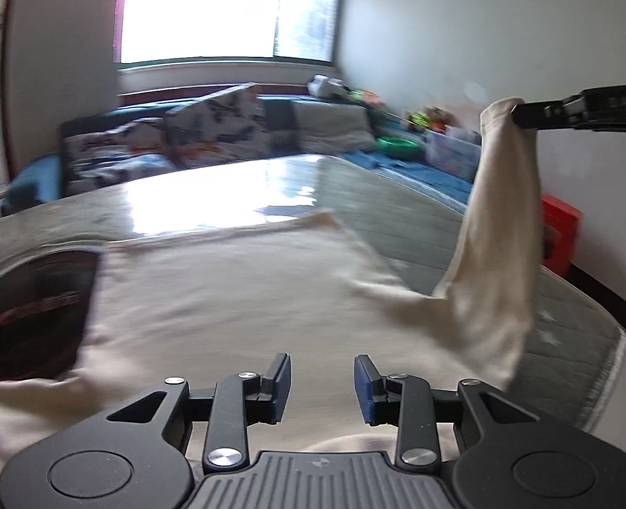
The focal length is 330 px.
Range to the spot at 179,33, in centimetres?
213.6 cm

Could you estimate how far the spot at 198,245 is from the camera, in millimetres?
349 mm

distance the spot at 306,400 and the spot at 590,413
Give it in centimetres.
23.6 cm

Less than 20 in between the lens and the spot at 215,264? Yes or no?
yes

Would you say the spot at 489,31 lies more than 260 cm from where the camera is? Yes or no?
no

